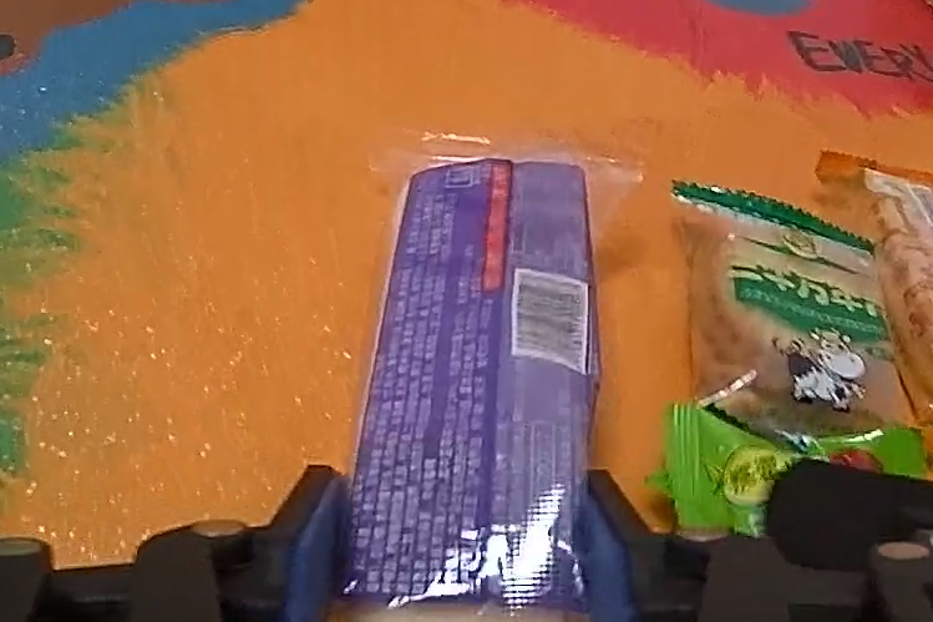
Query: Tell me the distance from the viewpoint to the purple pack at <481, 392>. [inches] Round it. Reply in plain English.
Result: Depth: 6 inches.
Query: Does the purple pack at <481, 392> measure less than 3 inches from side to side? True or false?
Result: true
